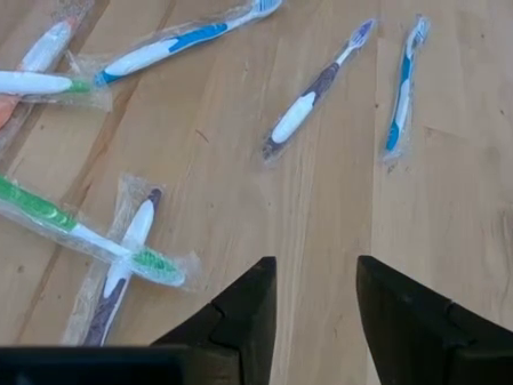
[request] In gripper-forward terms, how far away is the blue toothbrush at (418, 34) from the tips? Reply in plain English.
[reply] For the fingertips to be even with the blue toothbrush at (418, 34), the arm must advance 31.9 cm.
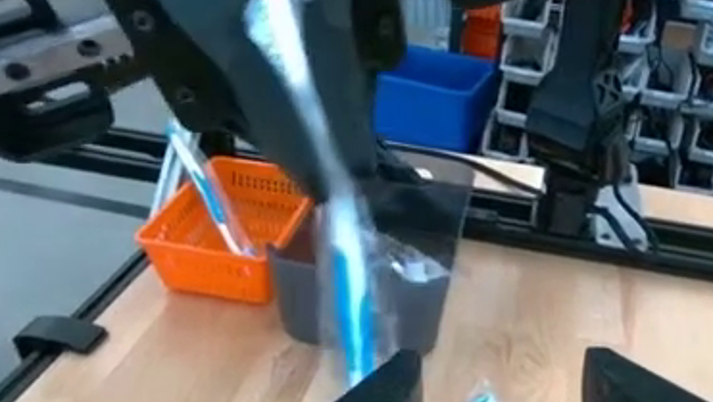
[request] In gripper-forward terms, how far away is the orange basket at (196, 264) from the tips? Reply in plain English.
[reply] For the fingertips to be even with the orange basket at (196, 264), the arm must advance 36.7 cm.
